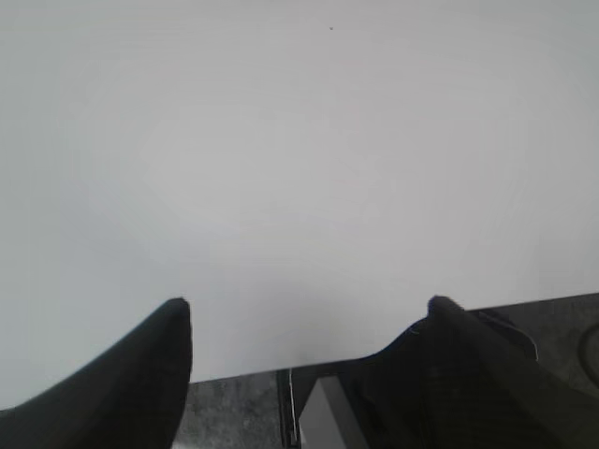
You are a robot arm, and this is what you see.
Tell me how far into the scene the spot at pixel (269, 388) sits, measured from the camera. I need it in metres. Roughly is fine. about 1.20 m
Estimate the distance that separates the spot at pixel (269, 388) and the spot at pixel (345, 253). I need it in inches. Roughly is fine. about 38 in
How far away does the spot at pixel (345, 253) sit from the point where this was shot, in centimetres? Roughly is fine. about 36 cm
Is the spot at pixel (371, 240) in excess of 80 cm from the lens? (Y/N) N
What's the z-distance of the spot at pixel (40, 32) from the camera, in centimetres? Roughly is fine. about 35 cm
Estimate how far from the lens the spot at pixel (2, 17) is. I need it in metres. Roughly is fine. about 0.35 m
